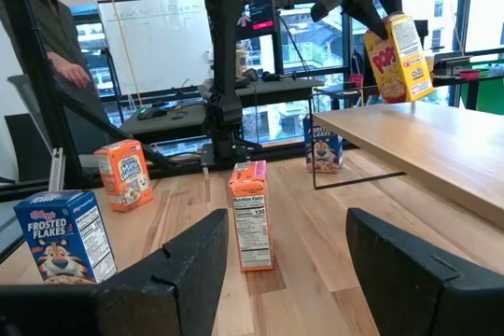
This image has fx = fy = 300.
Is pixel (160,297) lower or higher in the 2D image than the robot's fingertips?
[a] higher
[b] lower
b
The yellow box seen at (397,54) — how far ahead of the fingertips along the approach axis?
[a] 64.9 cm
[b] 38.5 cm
b
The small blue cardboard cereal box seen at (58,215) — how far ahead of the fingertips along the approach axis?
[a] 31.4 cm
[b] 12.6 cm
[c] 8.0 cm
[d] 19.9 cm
d
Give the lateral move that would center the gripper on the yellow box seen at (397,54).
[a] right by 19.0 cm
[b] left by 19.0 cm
a
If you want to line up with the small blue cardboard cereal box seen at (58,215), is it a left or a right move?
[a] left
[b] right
a
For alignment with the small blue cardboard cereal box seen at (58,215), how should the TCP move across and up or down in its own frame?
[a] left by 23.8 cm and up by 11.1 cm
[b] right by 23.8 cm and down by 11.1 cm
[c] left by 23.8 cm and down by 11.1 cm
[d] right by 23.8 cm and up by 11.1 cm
c
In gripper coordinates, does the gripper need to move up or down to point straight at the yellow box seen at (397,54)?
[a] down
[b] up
b
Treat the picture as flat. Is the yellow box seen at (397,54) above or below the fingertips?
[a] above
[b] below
a
